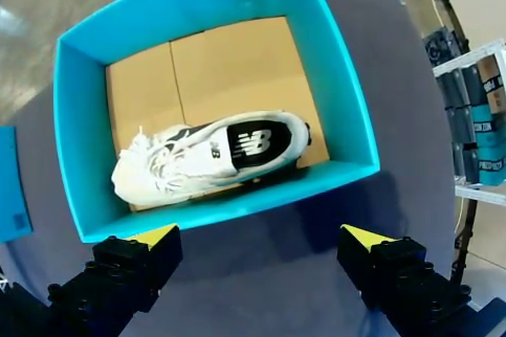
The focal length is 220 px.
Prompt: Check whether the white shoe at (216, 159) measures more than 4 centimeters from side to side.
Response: yes

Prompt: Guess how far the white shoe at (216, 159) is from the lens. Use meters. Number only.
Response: 0.233

